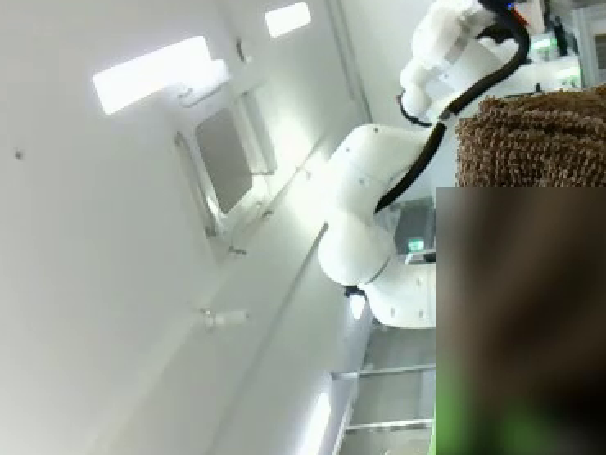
Prompt: Tell me the distance from the viewpoint to pixel x=231, y=373. Tell me briefly.
Response: Pixel x=231, y=373 sits about 9.8 ft away.

Prompt: How far off is pixel x=120, y=30 from whoever took this picture? Tell me briefly.
Response: Around 8.6 ft.

Prompt: Give me the depth of pixel x=0, y=375. Tell me briefly.
Response: About 5.7 ft from the camera.

Prompt: Which is further into the scene, pixel x=220, y=143 or pixel x=46, y=56? Tell me briefly.
Response: Pixel x=220, y=143 is the more distant one.

Prompt: what is distance of pixel x=194, y=208 to the camera
Tell me briefly.
Response: Depth: 9.8 ft.

Prompt: Between pixel x=120, y=30 and pixel x=231, y=373, how far is it? Tell me briefly.
Response: 5.8 ft or so.

Prompt: Camera-to-pixel x=243, y=167 range? Tell me briefly.
Response: 11.3 ft, roughly.

